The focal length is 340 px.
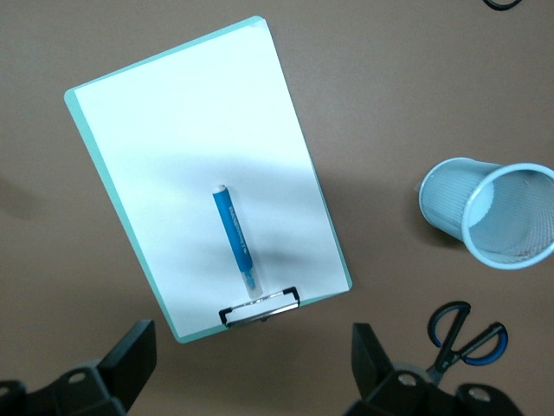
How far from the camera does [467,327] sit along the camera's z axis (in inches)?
15.64

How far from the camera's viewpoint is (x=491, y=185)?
353mm

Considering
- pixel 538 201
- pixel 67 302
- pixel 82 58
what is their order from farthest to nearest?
pixel 67 302 > pixel 82 58 > pixel 538 201

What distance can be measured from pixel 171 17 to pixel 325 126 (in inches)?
7.40

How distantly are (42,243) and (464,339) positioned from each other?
50.8 cm

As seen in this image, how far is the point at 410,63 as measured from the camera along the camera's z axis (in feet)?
1.107

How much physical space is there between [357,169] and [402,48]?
12.9 centimetres

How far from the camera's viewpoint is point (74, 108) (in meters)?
0.348

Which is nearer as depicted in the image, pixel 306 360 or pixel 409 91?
pixel 409 91

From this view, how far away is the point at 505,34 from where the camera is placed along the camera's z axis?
0.331 m

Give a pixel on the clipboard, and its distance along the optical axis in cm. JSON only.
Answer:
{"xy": [156, 146], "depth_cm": 35.6}

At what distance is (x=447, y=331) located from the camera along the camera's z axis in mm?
398

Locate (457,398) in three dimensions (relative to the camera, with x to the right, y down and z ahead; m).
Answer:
(0.053, 0.056, 0.099)

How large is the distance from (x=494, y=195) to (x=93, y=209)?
438mm

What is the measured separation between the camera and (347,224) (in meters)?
0.373

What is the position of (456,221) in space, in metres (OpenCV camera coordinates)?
(0.153, 0.010, 0.288)

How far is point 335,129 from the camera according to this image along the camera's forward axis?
0.352 metres

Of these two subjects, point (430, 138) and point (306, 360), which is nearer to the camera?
point (430, 138)
